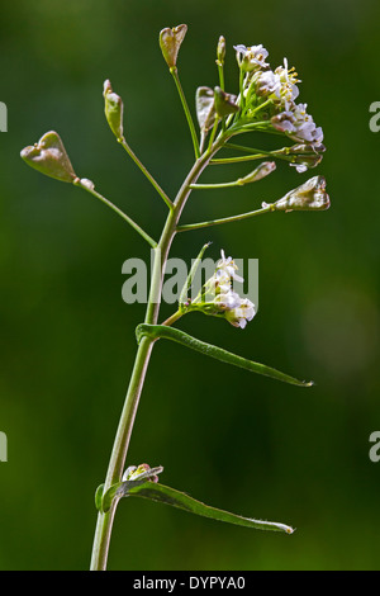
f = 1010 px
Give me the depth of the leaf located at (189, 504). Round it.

11 cm

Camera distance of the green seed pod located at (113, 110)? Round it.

12 cm

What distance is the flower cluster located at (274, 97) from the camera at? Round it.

12 cm

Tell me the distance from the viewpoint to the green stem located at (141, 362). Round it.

11 cm

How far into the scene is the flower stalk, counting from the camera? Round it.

12 cm

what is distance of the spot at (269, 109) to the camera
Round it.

12 cm

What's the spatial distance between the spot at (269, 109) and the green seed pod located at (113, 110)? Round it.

2 cm

